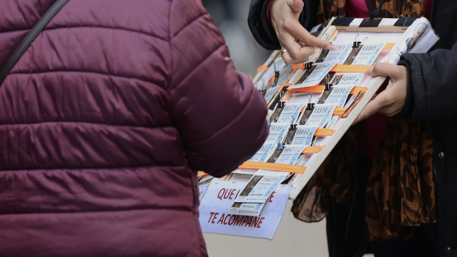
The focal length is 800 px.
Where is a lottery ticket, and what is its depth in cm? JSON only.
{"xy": [261, 186], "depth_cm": 160.9}
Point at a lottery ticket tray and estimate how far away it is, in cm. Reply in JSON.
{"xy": [368, 88], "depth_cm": 163.7}
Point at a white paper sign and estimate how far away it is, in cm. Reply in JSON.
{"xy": [241, 222], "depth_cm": 159.9}
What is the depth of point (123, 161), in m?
1.323
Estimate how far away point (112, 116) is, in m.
1.311
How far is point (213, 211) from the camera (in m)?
1.642
